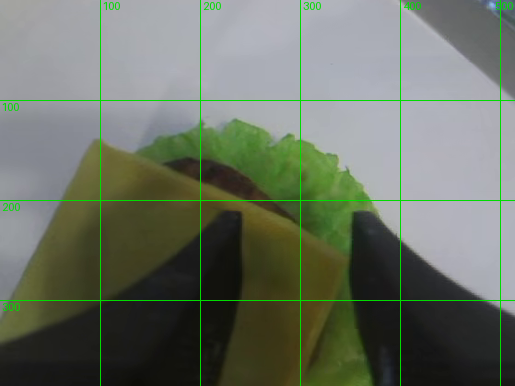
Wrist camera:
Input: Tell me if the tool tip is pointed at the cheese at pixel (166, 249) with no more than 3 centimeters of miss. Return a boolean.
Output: false
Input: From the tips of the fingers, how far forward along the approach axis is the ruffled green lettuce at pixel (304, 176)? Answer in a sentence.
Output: For the fingertips to be even with the ruffled green lettuce at pixel (304, 176), the arm must advance 4.5 centimeters.
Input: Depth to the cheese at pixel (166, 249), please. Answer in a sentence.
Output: Seen from the camera, the cheese at pixel (166, 249) lies at a depth of 14.1 centimeters.
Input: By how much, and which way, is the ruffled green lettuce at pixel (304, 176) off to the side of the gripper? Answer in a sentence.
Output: The sideways correction needed to align the end effector with the ruffled green lettuce at pixel (304, 176) is 0.3 centimeters to the right.
